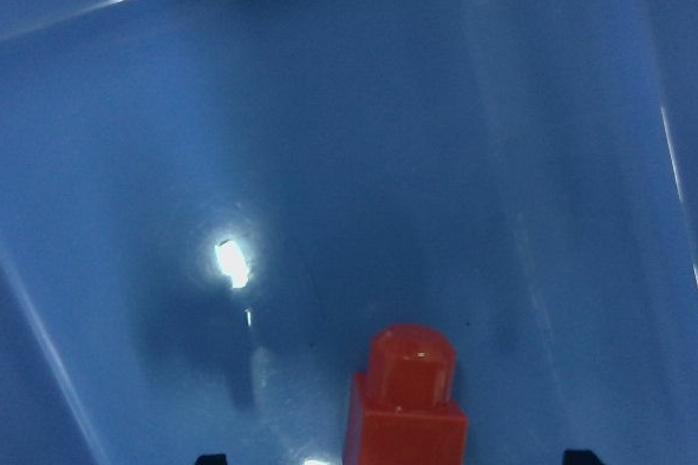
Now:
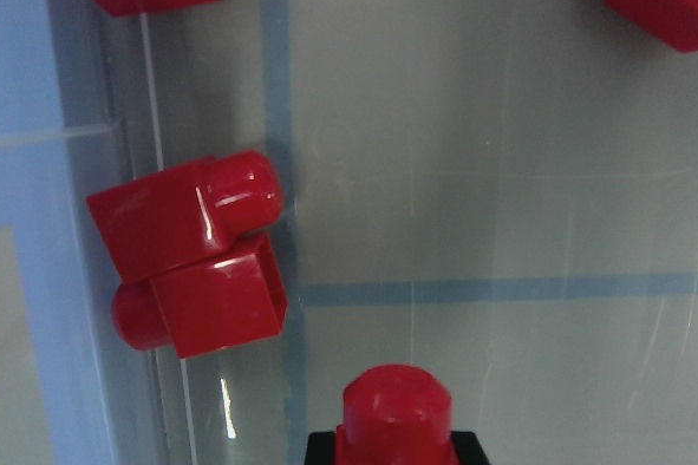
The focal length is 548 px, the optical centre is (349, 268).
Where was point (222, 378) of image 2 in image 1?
out of view
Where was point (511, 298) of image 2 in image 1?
out of view
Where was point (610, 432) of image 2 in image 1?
out of view
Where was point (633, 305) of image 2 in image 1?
out of view
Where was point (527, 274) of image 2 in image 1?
out of view
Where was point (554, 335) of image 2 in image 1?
out of view
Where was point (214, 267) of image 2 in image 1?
out of view
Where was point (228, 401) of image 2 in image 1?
out of view
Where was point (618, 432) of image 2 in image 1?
out of view
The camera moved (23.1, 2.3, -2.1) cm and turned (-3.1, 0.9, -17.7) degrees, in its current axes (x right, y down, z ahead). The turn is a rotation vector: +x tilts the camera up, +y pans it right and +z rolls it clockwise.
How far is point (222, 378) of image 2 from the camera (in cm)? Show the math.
Same point in image 1: out of view, so can't triangulate
Depth ≈ 23.1 cm
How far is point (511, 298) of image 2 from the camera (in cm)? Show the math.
Same point in image 1: out of view, so can't triangulate
Depth ≈ 22.9 cm
